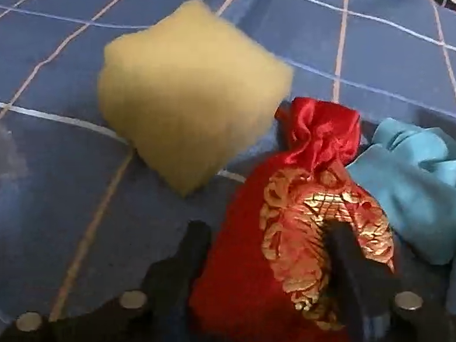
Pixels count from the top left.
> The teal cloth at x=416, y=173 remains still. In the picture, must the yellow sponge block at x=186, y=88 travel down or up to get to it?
down
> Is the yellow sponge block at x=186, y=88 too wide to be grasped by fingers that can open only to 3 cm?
Yes
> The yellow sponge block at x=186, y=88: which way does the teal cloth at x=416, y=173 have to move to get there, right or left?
left
